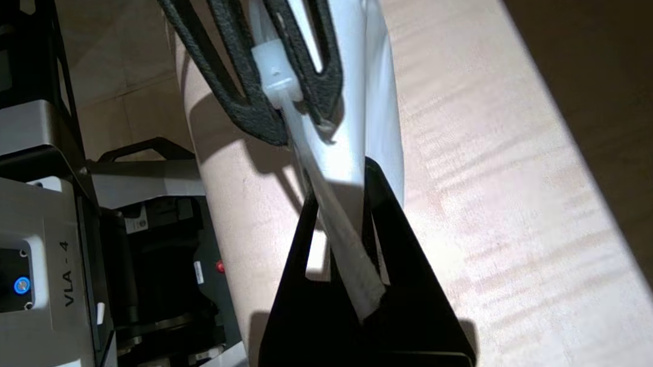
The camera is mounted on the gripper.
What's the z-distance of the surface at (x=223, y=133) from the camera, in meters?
0.234 m
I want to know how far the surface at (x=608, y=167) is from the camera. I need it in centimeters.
21.5 cm
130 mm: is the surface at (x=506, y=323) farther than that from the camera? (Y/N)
Y
